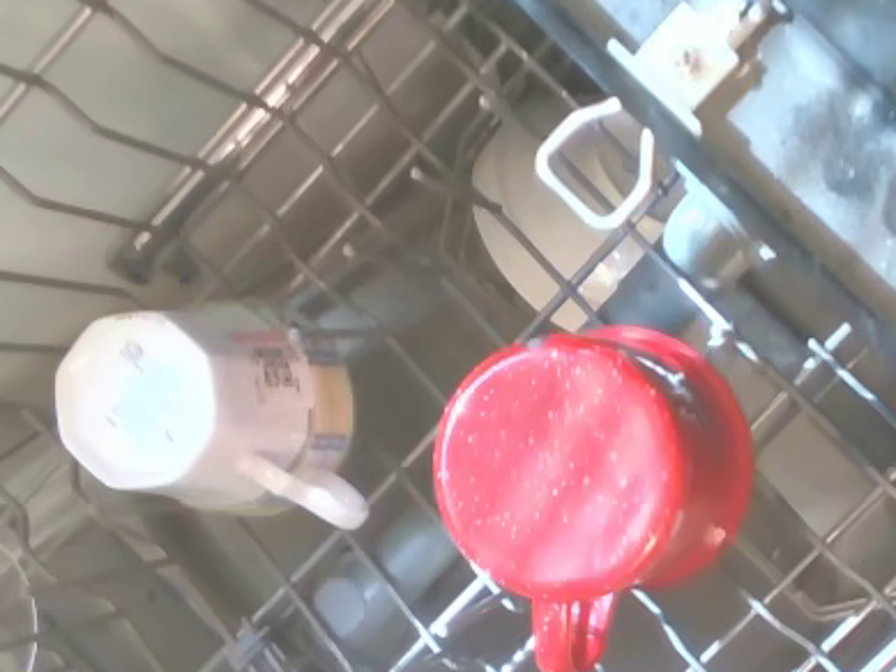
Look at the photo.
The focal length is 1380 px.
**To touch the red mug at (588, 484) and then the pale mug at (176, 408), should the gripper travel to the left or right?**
left

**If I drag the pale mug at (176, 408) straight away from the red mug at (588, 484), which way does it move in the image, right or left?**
left

